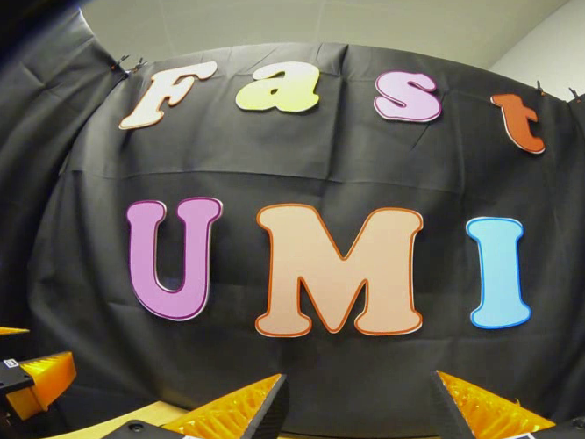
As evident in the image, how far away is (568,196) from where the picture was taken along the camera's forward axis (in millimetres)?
566

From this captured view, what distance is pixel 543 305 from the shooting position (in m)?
0.46

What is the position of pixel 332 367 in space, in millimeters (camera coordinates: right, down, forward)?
(73, 359, 526)

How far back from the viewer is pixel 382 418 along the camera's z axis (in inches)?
18.24

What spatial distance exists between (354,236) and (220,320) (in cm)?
37.6

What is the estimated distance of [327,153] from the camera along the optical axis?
2.257 feet

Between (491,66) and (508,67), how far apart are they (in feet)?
1.45

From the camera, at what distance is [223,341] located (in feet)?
1.93

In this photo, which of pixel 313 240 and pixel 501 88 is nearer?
pixel 313 240

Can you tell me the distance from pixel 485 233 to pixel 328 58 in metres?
0.82

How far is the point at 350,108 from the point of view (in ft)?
2.49

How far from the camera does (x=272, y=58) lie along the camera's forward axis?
81.6cm

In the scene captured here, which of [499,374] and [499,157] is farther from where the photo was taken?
[499,157]

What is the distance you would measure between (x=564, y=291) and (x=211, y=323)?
0.92 metres

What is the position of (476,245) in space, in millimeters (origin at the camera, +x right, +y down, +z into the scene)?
(431, 59, 560)

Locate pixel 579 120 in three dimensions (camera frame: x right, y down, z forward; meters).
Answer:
(1.110, -0.555, 0.633)

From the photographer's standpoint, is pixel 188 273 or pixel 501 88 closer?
pixel 188 273

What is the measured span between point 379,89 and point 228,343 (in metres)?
0.91

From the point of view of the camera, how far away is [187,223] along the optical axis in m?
0.65

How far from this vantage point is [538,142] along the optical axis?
652mm

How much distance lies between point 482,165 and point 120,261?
101.2cm
